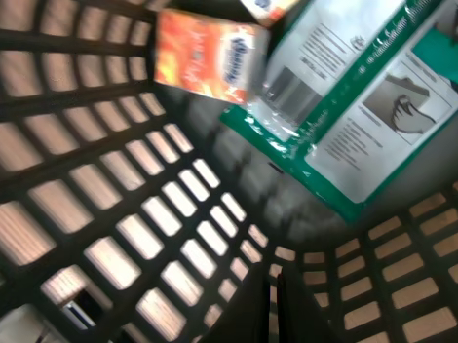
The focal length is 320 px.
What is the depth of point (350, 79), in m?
0.236
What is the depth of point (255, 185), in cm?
28.5
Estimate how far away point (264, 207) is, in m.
0.291
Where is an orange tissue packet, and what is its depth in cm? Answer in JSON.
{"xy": [211, 49], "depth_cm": 23.3}
